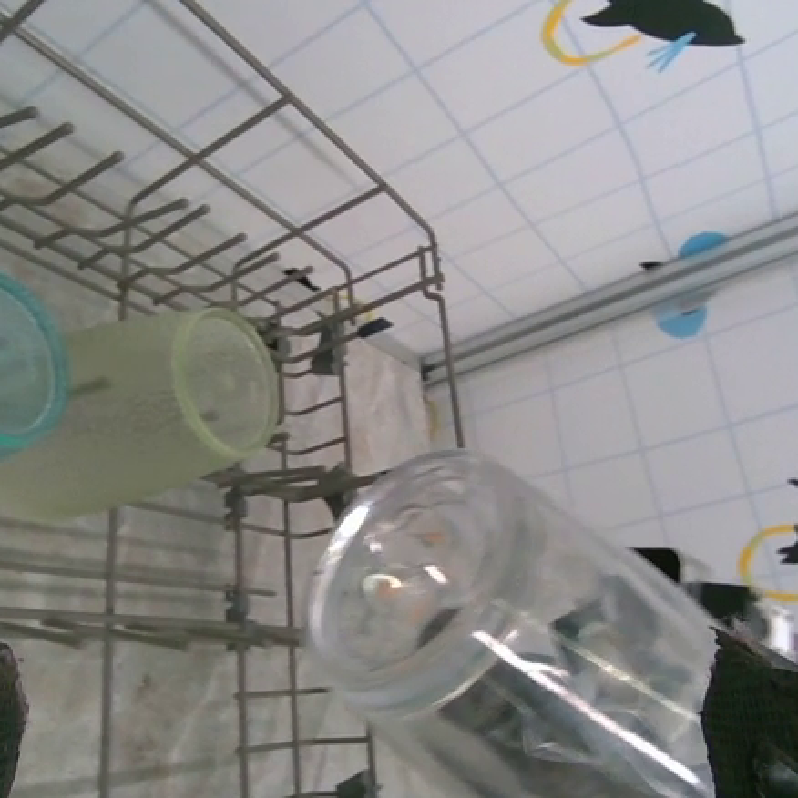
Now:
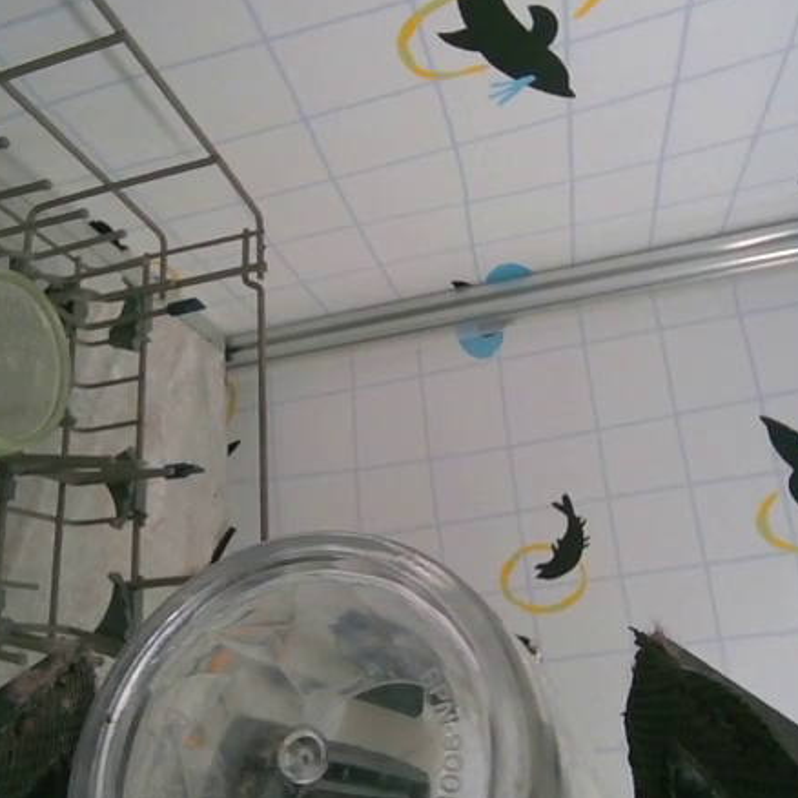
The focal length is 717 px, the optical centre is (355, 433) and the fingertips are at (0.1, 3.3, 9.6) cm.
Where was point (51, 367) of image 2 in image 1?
[262, 385]
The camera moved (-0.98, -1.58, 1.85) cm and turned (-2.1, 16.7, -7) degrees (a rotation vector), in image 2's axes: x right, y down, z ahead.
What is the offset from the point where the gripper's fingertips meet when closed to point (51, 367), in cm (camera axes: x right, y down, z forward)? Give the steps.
In image 1: (262, 385)
Lens distortion: small
Without the rotation = (262, 385) rotated by (2.1, -16.7, 7) degrees = (43, 328)
Shift in y = 328 - 367 = -39 px
Pixels from centre = 328 - 433 = -105 px
Depth = (focal length * move down - pixels from centre * move ahead) / shift = (717 * (-1.58) - (-105) * 1.85) / (-39) = (-1132.86 - (-194.25)) / (-39) = -938.61 / (-39) = 24.1 cm
Right of the camera = (x - centre x) * depth / focal length = (51 - 355) * 24.1 / 717 = -10.2 cm
Down from the camera = (y - centre y) * depth / focal length = (367 - 433) * 24.1 / 717 = -2.2 cm
From the fingertips = (right, down, depth) - fingertips = (-10.2, -2.2, 24.1) - (0.1, 3.3, 9.6) = (-10.3, -5.5, 14.5) cm
Would the fingertips close on that exact spot? no
